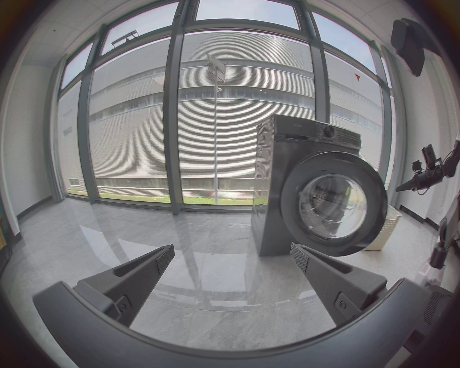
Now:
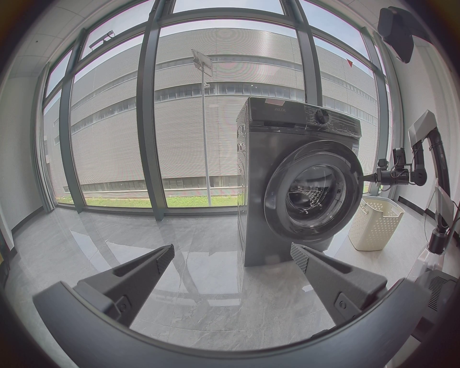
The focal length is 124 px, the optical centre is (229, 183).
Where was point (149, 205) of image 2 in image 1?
[167, 200]
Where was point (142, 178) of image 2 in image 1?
[159, 175]
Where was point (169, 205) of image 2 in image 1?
[186, 202]
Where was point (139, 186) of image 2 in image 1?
[158, 182]
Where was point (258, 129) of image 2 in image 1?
[280, 139]
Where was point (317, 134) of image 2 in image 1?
[325, 145]
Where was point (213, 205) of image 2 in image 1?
[229, 203]
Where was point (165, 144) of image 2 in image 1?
[187, 144]
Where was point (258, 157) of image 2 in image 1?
[279, 161]
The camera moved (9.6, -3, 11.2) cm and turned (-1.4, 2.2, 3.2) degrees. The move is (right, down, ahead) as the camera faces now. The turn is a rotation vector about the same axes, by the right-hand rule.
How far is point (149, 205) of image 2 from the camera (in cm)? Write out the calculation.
Same point in image 1: (167, 200)
Lens distortion: too large to triangulate
Depth by eye ~ 119.7 cm
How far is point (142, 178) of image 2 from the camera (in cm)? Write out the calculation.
Same point in image 1: (159, 175)
Lens distortion: too large to triangulate
Depth by eye ~ 110.1 cm
